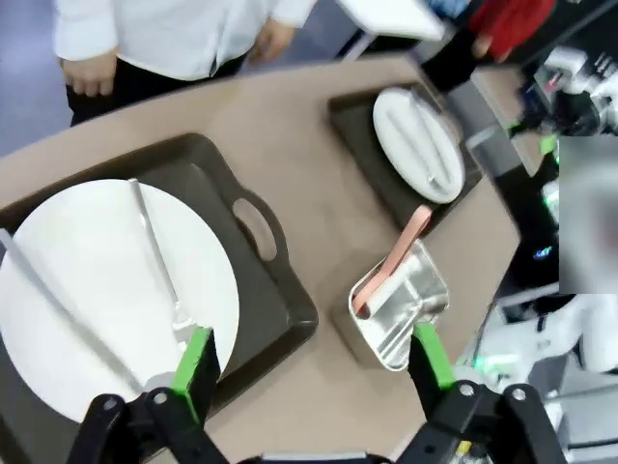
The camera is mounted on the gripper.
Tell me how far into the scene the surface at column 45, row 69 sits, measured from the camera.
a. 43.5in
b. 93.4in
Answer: a.
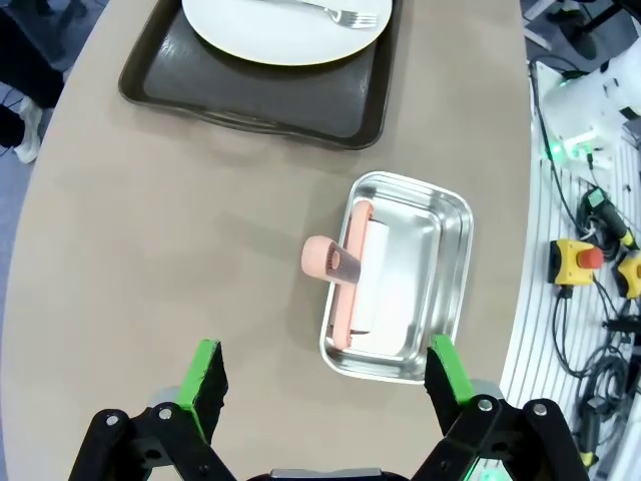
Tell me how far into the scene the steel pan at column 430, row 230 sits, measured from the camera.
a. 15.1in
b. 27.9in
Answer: a.
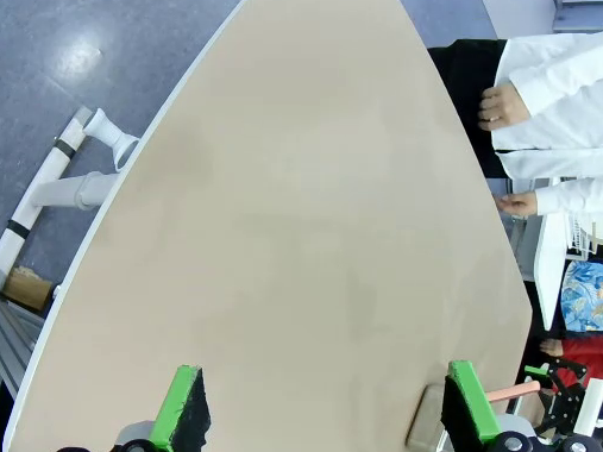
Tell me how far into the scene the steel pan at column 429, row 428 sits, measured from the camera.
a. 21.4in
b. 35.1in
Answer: a.
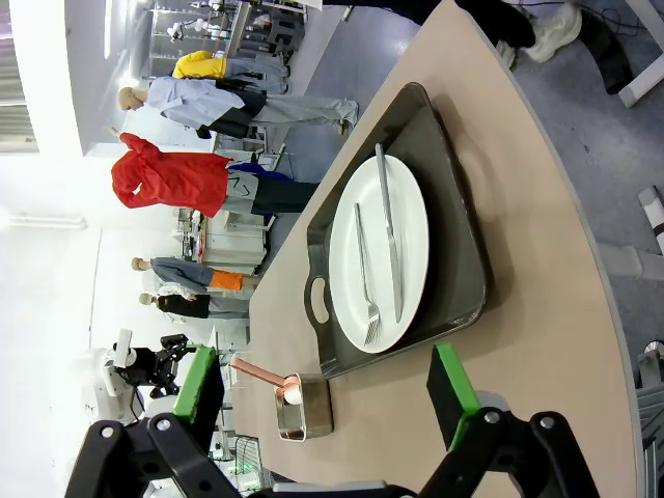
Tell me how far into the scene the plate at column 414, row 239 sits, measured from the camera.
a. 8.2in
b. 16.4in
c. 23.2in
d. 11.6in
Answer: b.
